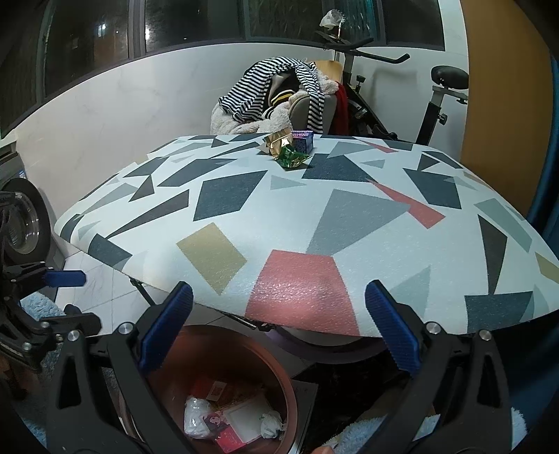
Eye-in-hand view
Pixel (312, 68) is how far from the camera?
It's 821 mm away.
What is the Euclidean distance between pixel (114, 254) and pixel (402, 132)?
Roughly 1461 mm in a straight line.
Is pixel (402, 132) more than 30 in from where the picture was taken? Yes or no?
yes
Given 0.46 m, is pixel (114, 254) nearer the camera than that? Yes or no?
yes
